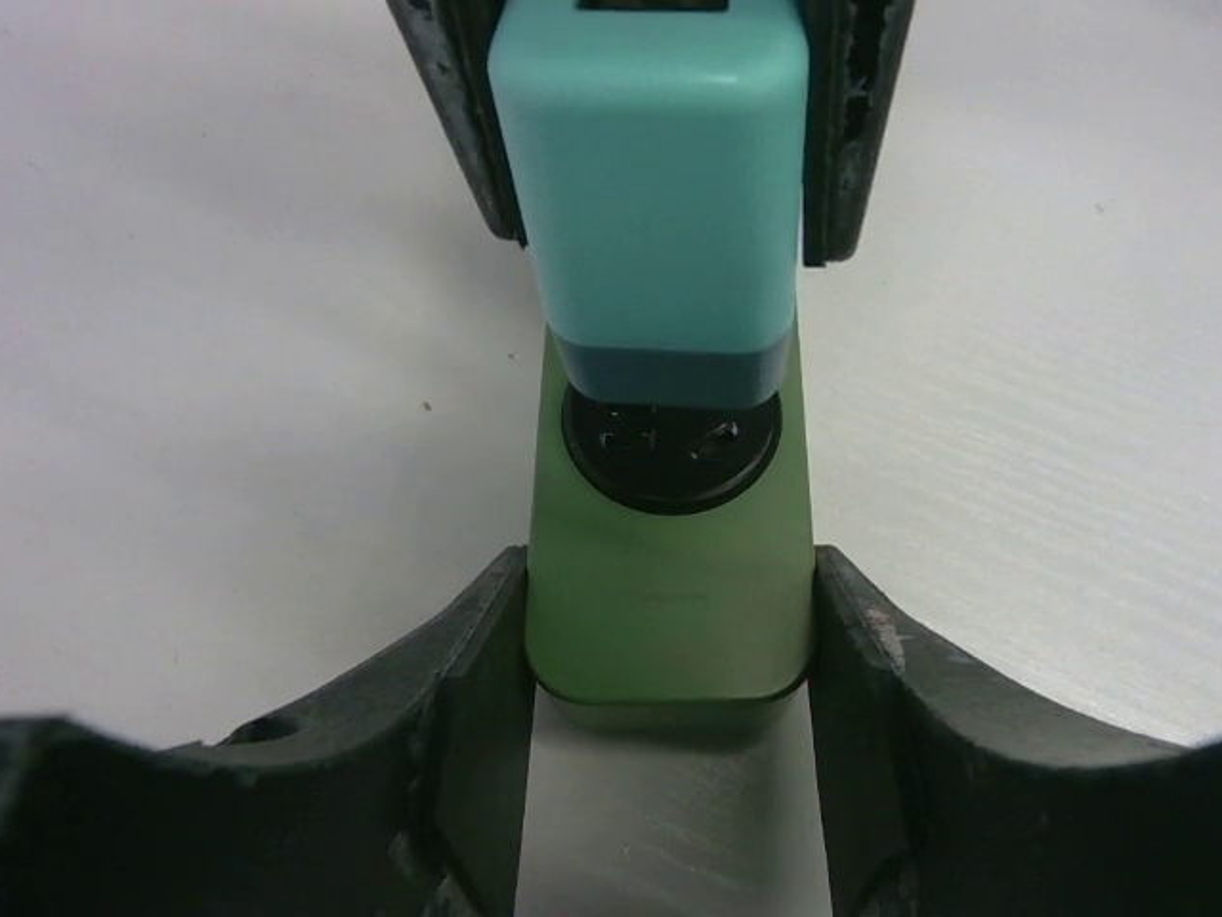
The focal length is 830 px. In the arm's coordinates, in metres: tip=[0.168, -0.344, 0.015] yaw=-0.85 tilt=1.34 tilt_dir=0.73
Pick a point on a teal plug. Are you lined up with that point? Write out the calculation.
Teal plug: at (650, 172)
Where the gripper would land if lowered straight down: (678, 564)
Error right in the picture ≈ 0.000 m
Error up in the picture ≈ 0.003 m
Picture right, in the arm's axes = (cos(yaw), sin(yaw)) = (cos(-0.85), sin(-0.85)) = (0.660, -0.751)
Picture up, in the arm's axes = (-sin(yaw), cos(yaw)) = (0.751, 0.660)
Move = error right · picture right + error up · picture up = 0.000 · (0.660, -0.751) + 0.003 · (0.751, 0.660) = (0.002, 0.002) m
Goal = tip + move = (0.168, -0.344) + (0.002, 0.002) = (0.170, -0.342) m
Length of the move = √(0.002² + 0.002²) = 0.003 m
Lined up (within 0.02 m)? 0.003 < 0.02, so yes
